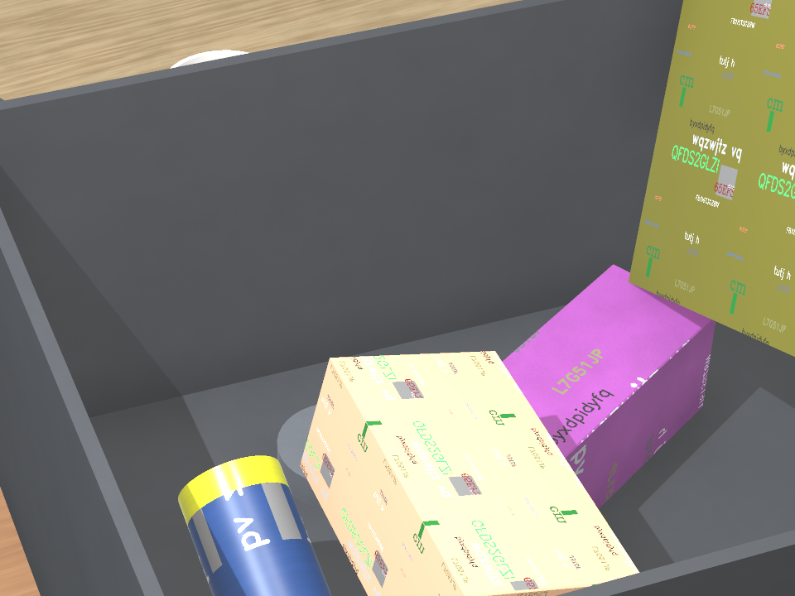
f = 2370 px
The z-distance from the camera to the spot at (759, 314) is 1.18m.
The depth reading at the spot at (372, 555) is 1.09m.
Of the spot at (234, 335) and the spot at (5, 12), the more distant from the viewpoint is the spot at (5, 12).
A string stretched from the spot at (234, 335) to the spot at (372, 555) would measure 0.26m.
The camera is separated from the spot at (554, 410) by 1.22m.
